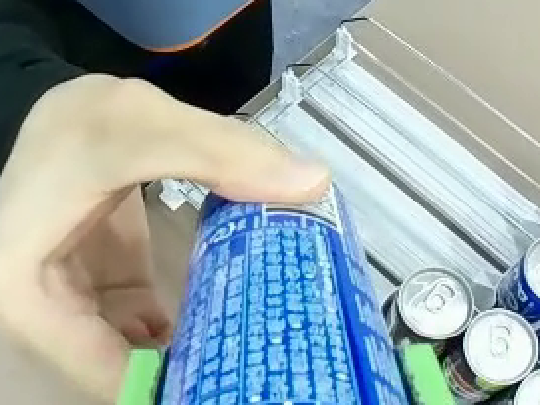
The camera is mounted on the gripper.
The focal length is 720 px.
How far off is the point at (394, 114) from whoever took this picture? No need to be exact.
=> approx. 66 centimetres
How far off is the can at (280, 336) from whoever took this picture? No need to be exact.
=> approx. 12 centimetres
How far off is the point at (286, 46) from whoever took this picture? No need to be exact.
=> approx. 181 centimetres
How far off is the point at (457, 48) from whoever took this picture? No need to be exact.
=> approx. 70 centimetres
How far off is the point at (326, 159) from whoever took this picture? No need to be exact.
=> approx. 64 centimetres
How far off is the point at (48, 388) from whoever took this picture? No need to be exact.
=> approx. 56 centimetres
